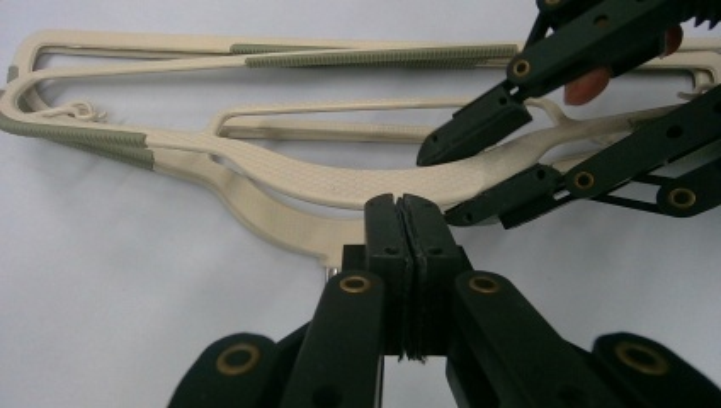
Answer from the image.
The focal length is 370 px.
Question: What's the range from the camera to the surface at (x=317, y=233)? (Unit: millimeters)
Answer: The depth is 181mm.

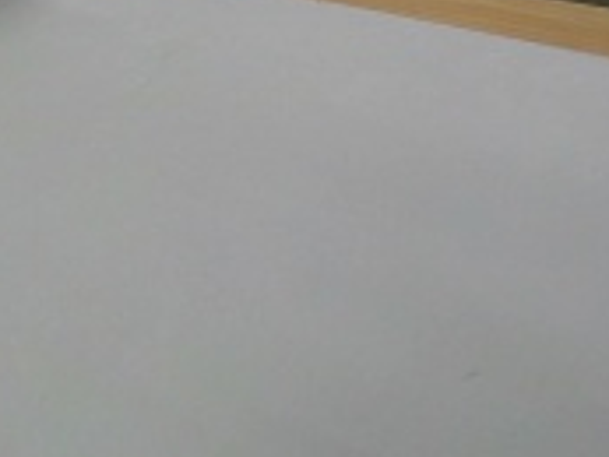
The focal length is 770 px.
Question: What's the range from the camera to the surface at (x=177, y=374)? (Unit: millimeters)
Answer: The depth is 261mm.

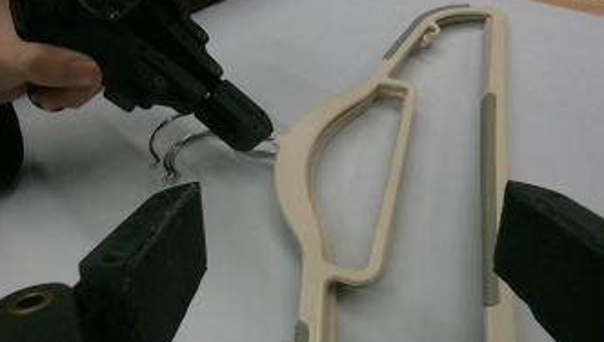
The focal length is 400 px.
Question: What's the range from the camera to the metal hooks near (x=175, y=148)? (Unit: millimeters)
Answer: The depth is 271mm.

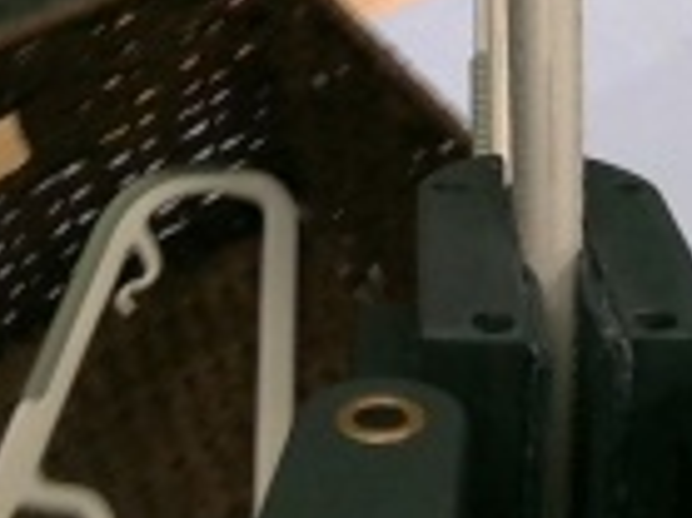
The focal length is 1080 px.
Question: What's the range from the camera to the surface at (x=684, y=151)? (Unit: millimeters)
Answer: The depth is 427mm.

